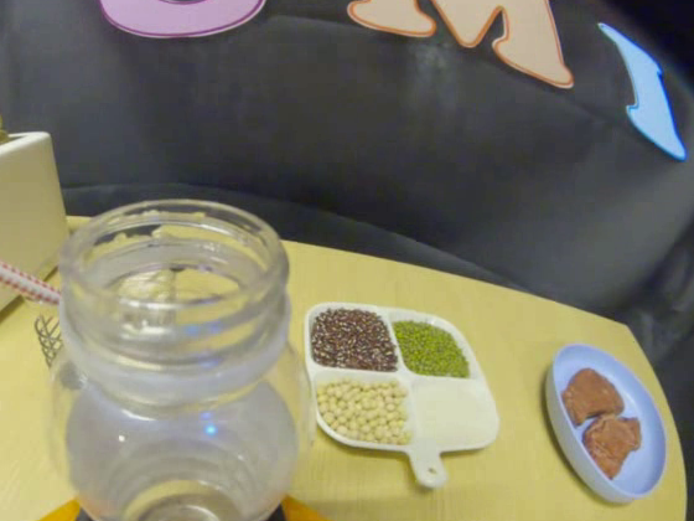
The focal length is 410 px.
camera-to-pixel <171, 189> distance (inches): 24.8
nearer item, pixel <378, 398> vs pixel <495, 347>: pixel <378, 398>
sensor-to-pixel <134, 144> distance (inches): 23.1
